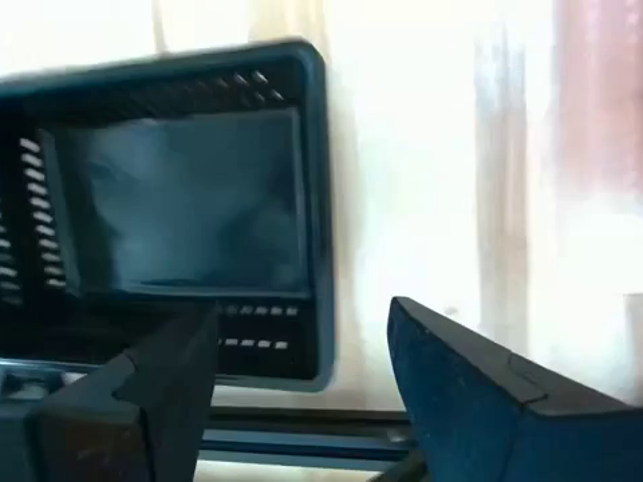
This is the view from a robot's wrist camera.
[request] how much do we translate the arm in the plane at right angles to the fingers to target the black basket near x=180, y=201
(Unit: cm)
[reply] left 5.0 cm, up 0.1 cm
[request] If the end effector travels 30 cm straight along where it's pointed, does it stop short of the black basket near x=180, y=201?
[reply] no
